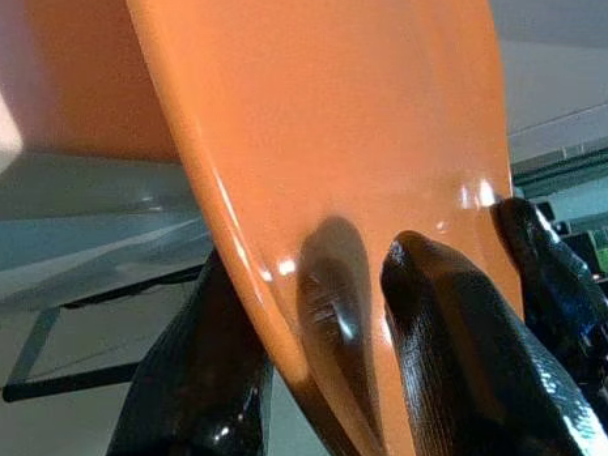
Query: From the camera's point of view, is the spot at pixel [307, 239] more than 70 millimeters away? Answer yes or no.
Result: yes
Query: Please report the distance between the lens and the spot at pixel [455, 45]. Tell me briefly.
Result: Depth: 233 millimeters.
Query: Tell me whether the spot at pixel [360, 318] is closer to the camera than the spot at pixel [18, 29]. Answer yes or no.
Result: no
